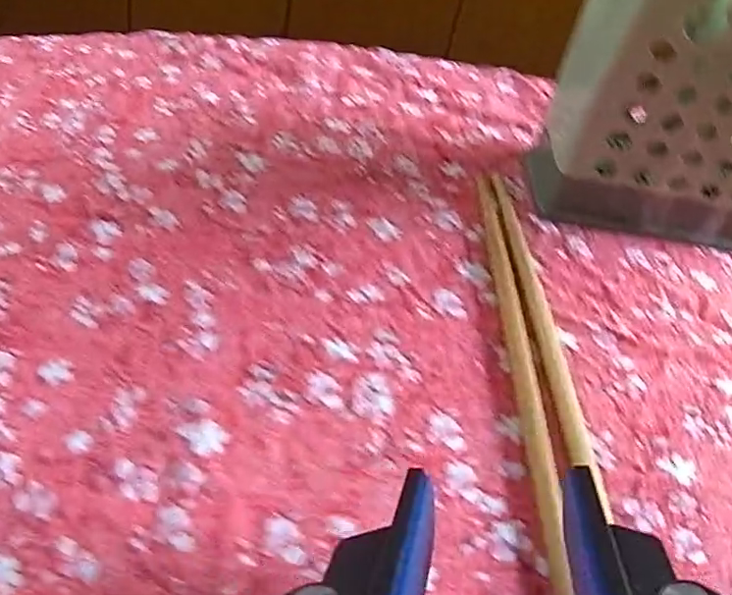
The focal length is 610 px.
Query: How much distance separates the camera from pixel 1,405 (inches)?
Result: Looks like 6.4 inches.
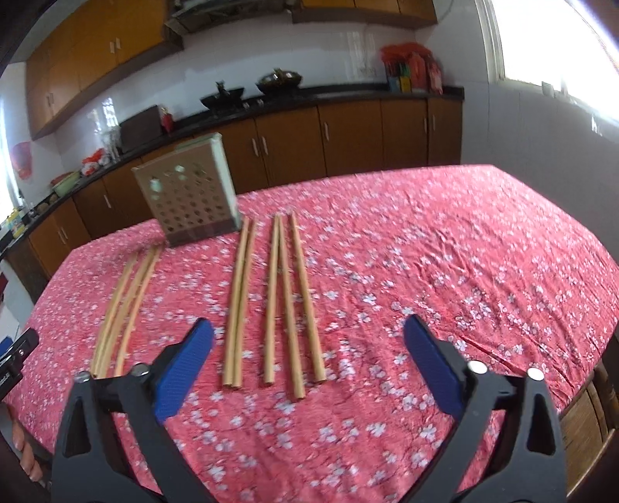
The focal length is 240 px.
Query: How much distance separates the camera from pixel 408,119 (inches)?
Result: Looks like 52.9 inches.
